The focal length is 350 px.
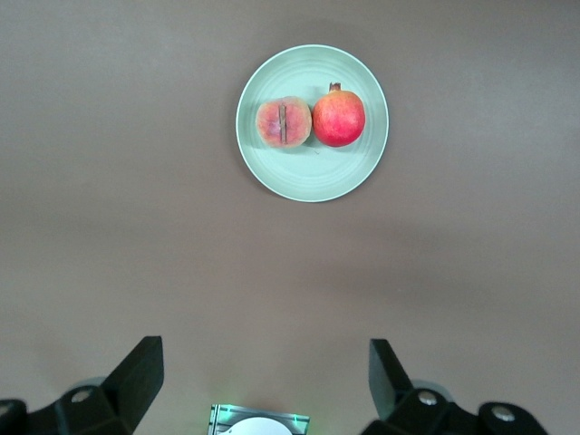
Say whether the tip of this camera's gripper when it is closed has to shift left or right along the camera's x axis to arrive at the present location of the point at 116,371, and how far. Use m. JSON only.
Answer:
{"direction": "left", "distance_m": 0.050}

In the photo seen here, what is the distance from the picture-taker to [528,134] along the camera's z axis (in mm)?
551

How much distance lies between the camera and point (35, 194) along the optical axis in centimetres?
56.2

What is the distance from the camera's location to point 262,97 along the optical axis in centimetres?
52.1

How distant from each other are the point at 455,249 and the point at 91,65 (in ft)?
2.12

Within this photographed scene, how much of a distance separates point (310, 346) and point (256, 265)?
0.19 meters

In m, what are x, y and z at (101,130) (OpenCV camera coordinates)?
(-0.296, -0.137, 0.538)

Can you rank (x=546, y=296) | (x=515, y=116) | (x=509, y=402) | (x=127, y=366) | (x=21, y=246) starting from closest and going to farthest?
(x=127, y=366) < (x=515, y=116) < (x=21, y=246) < (x=546, y=296) < (x=509, y=402)

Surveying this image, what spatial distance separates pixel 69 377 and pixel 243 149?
0.55 metres

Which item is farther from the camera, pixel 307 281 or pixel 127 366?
pixel 307 281

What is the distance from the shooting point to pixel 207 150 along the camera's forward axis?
55.0 cm

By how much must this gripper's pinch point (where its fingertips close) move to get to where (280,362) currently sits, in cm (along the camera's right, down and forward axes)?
(-1.1, 20.9, 48.9)

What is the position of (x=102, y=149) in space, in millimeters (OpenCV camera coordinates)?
(-297, -109, 546)

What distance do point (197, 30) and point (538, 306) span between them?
738 mm

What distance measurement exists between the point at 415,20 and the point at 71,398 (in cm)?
58.4

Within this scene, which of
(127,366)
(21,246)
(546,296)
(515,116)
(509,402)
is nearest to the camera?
(127,366)

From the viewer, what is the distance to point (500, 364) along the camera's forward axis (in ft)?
2.17

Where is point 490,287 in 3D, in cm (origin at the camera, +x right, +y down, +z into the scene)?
(35.2, 12.2, 61.8)

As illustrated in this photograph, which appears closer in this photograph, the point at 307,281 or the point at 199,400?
the point at 307,281

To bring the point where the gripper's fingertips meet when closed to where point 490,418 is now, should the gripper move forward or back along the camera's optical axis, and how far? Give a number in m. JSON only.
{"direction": "back", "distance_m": 0.069}

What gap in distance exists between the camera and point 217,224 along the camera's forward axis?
0.58 m

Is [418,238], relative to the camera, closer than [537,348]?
Yes

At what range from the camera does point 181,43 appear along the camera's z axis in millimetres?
509

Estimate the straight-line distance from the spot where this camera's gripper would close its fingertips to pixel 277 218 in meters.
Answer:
0.42

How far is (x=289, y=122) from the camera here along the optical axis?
474 mm

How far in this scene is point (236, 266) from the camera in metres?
0.60

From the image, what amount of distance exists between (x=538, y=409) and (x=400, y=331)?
1.125ft
